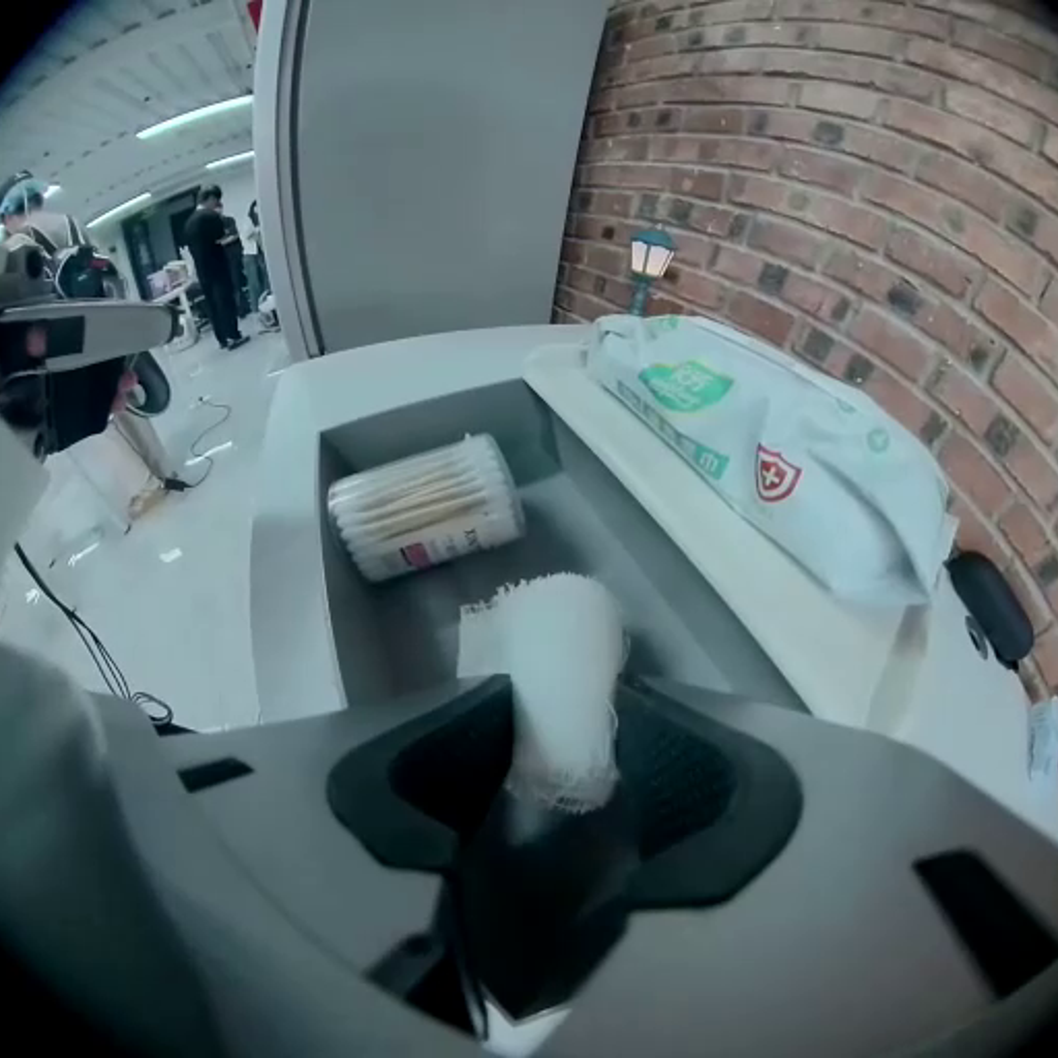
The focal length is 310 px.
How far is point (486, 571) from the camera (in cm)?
16.6
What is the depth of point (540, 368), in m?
0.175
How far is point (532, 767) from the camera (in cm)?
9.3
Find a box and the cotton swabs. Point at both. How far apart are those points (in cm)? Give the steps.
Box: pixel (288, 589), depth ~ 14.0 cm
Cotton swabs: pixel (424, 507), depth ~ 12.5 cm
Gap across the image ~ 10.3 cm
Depth gap = 14.0 - 12.5 = 1.5 cm
Straight-line distance = sqrt(gap across the image**2 + depth gap**2) = sqrt(10.3**2 + 1.5**2) = 10.4 cm
